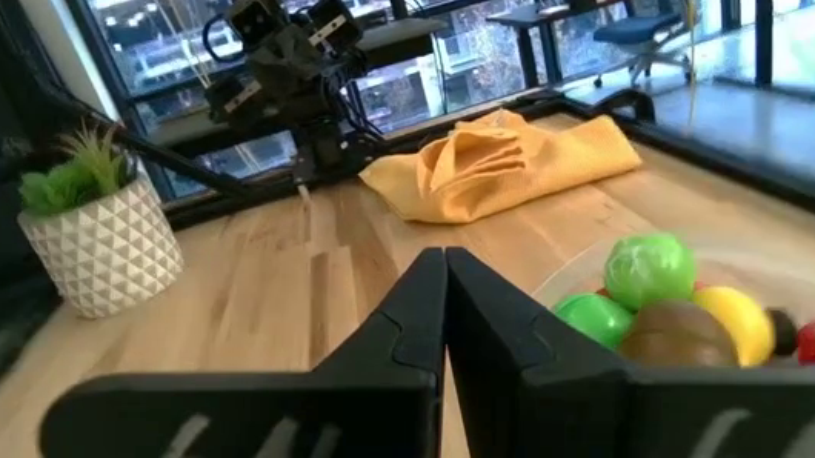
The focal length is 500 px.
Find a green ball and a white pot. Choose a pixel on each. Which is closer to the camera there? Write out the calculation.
Green ball: at (649, 268), depth ≈ 27.4 cm
White pot: at (106, 248), depth ≈ 52.6 cm
Compare the depths: 27.4 < 52.6
Closer: green ball
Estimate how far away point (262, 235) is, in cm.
65.2
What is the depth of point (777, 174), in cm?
43.1
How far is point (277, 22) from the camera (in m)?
0.572
